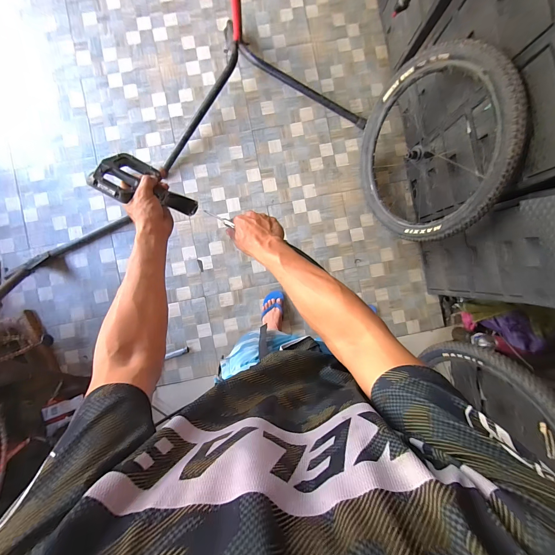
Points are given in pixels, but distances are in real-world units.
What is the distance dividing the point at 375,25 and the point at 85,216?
68.78 inches

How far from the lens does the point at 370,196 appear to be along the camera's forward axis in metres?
1.361

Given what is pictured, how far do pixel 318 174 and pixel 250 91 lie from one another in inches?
21.10

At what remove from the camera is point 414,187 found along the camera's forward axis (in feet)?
4.554

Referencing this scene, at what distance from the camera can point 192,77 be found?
4.446ft

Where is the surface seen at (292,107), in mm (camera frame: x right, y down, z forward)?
(78, -863, 1391)

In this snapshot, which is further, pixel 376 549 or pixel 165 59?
pixel 165 59

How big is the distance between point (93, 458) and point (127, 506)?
0.058 meters

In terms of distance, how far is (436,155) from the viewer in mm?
1174

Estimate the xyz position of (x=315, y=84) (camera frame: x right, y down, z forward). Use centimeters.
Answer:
(19.3, -99.1, 140.3)

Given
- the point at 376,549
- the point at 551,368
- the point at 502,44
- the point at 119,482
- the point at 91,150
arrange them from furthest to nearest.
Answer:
the point at 91,150 → the point at 551,368 → the point at 502,44 → the point at 119,482 → the point at 376,549

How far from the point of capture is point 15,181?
1303mm

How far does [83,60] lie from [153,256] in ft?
4.975

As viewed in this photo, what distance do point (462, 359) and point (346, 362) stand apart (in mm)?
979

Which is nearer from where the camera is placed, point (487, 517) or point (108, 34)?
point (487, 517)

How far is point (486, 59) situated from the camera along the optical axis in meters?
0.816

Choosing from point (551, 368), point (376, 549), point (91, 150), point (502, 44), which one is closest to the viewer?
point (376, 549)

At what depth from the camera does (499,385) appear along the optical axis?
1.078 m

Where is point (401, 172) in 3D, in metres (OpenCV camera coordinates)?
(0.628, -0.532, 1.389)

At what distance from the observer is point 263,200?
138.9 cm

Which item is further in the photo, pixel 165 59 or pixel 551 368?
pixel 165 59

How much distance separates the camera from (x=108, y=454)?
0.230 metres

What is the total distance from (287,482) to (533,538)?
14.5cm
